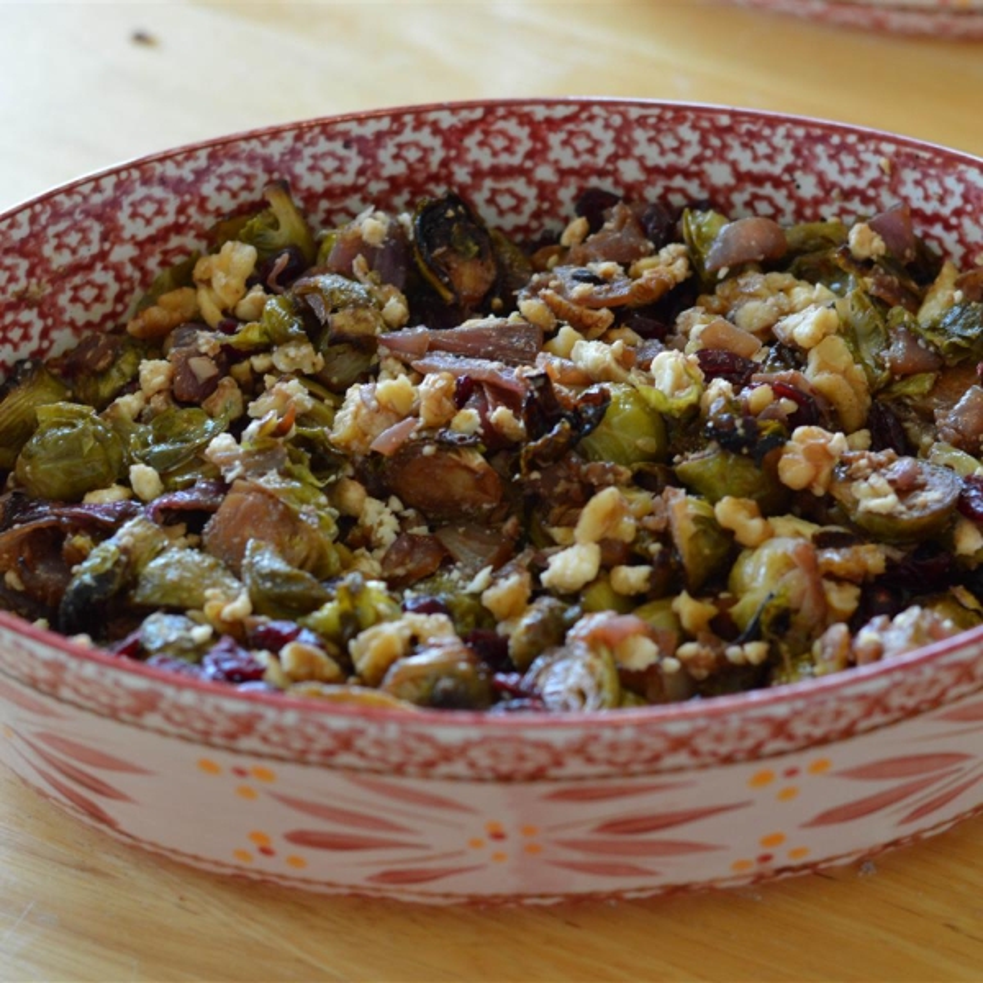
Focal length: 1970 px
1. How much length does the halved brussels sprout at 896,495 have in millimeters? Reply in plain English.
Estimated 30 mm.
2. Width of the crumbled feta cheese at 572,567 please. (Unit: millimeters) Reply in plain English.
It's about 10 mm across.
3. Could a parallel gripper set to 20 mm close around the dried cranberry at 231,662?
yes
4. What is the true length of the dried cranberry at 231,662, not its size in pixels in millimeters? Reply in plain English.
Probably 13 mm.
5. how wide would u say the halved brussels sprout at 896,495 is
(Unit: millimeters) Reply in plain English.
Best guess: 20 mm.
